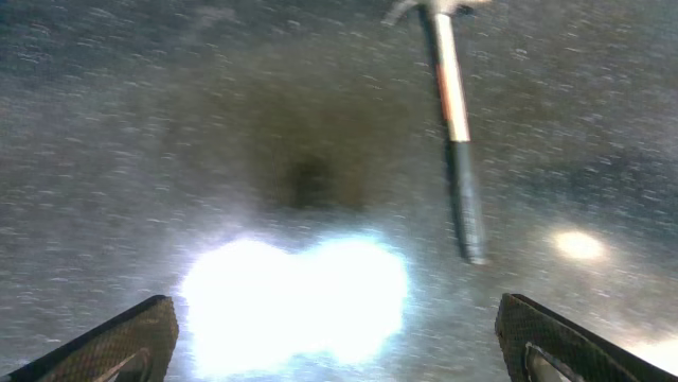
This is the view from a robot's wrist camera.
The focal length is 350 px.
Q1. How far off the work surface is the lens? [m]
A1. 0.219 meters

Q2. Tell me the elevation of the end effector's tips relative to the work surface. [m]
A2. 0.121 meters

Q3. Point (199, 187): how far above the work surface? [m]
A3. 0.000 meters

